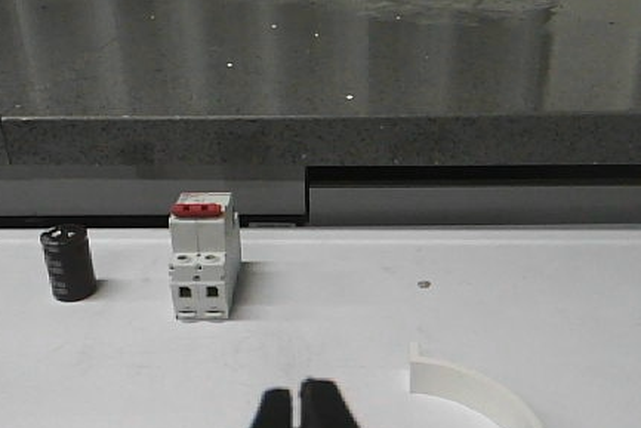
At its longest, the small dark cylinder seen at (65, 245) measures roughly 5 centimetres.
The image puts the small dark cylinder seen at (65, 245) at a depth of 48 centimetres.
The physical width of the small dark cylinder seen at (65, 245) comes out to 3 centimetres.
